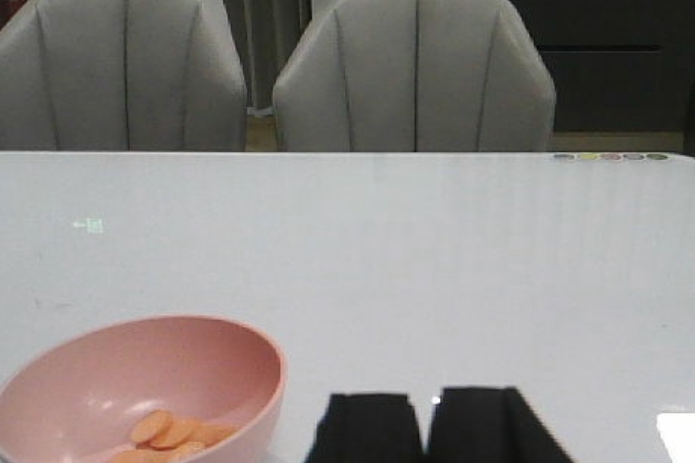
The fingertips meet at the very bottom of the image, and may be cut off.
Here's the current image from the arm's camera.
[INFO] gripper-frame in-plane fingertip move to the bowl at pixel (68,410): Left by 18 cm, down by 14 cm.
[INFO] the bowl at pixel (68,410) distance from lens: 39 cm.
